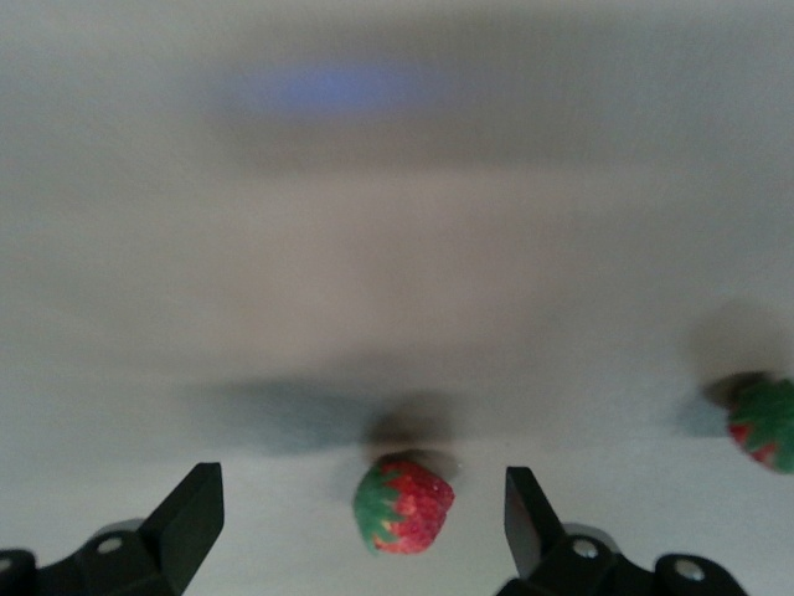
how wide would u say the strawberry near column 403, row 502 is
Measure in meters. 0.031
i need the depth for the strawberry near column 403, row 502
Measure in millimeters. 158
